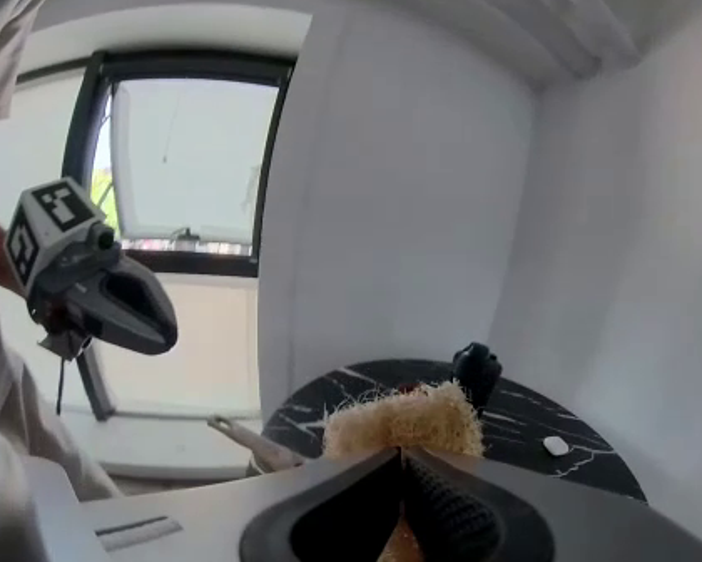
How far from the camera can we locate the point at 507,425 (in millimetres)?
423

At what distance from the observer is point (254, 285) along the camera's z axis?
3.762ft

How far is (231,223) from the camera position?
1.198m

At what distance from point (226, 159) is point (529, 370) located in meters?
1.582

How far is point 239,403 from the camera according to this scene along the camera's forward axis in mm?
1265

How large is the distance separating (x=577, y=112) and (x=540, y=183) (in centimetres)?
32.1

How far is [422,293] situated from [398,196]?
36.8 cm

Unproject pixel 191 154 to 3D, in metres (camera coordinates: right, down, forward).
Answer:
(-0.725, -0.576, 1.052)

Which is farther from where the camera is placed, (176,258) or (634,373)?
(176,258)

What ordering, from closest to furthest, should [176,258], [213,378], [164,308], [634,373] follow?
[164,308]
[634,373]
[176,258]
[213,378]

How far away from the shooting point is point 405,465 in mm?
86

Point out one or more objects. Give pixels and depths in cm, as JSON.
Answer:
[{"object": "scrubber", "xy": [403, 420], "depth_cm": 10.3}]

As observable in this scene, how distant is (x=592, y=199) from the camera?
2.020 ft

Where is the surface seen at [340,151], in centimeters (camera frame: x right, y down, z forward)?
(-4.3, -40.7, 78.1)

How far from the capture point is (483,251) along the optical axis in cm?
97.9

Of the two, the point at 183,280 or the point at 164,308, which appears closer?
the point at 164,308

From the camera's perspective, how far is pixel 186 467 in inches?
39.04

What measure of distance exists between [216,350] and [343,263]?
82.7 cm
